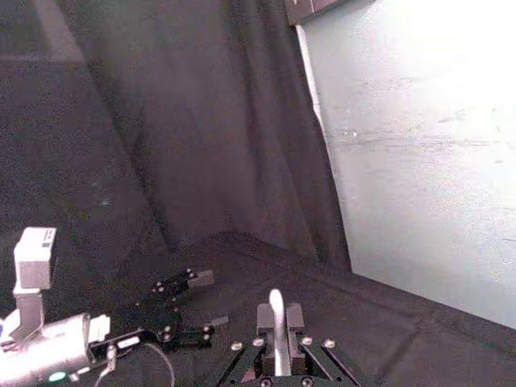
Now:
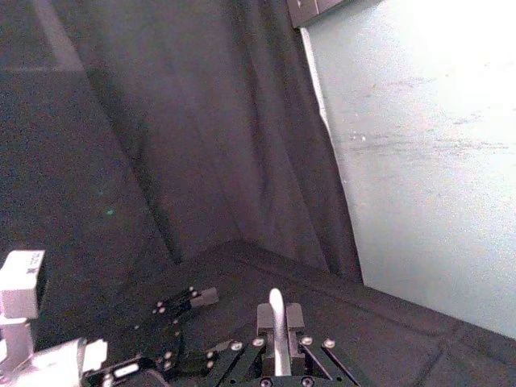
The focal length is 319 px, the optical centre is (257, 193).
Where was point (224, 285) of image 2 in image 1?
[220, 269]
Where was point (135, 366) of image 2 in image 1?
[136, 339]
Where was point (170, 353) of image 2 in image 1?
[169, 327]
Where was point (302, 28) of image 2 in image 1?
[298, 26]
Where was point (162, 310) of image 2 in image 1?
[161, 289]
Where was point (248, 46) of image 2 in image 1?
[245, 42]
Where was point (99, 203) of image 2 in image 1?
[97, 192]
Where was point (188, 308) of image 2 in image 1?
[185, 288]
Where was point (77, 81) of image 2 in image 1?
[78, 72]
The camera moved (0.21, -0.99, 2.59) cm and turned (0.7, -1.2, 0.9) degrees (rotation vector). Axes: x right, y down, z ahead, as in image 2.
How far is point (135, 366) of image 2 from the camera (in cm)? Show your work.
Same point in image 1: (136, 339)
Lens distortion: small
With the camera's turn undone = (136, 339) rotated by (-0.7, 1.2, -0.9) degrees = (145, 344)
Disparity in y = 344 - 366 = -22 px
Pixels from centre = 344 - 193 = 151 px
Depth = (focal length × move down - pixels from centre × move ahead) / disparity = (319 × (-0.99) - 151 × 2.59) / (-22) = (-315.81 - 391.09) / (-22) = -706.9 / (-22) = 32.1 cm
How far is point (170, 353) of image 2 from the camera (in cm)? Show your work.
Same point in image 1: (169, 327)
Lens distortion: small
With the camera's turn undone = (169, 327) rotated by (-0.7, 1.2, -0.9) degrees = (178, 332)
Disparity in y = 332 - 353 = -21 px
Pixels from centre = 332 - 193 = 139 px
Depth = (focal length × move down - pixels from centre × move ahead) / disparity = (319 × (-0.99) - 139 × 2.59) / (-21) = (-315.81 - 360.01) / (-21) = -675.82 / (-21) = 32.2 cm
